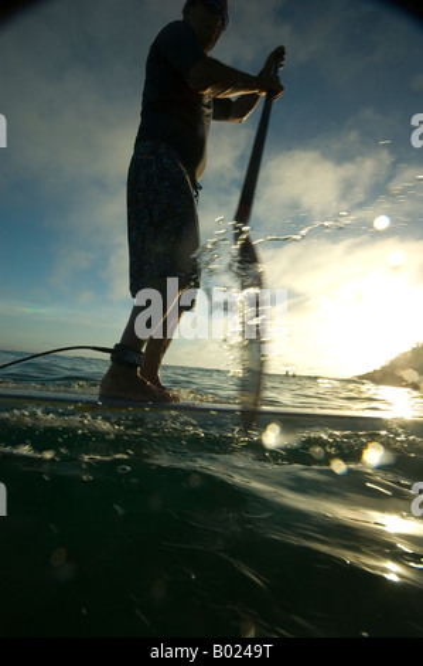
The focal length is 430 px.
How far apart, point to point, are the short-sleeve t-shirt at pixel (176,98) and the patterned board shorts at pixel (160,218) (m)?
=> 0.50 meters
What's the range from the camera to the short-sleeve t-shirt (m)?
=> 1.69 meters
